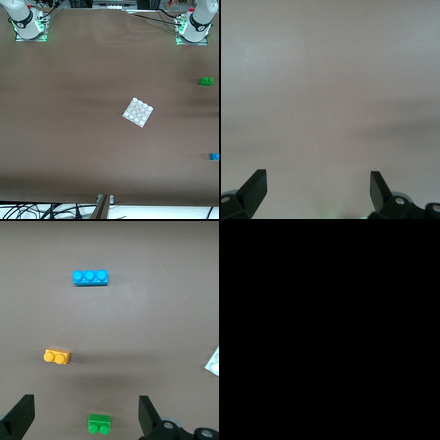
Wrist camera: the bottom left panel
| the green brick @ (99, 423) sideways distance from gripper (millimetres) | right: 13 |
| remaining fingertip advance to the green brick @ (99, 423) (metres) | 0.316 |
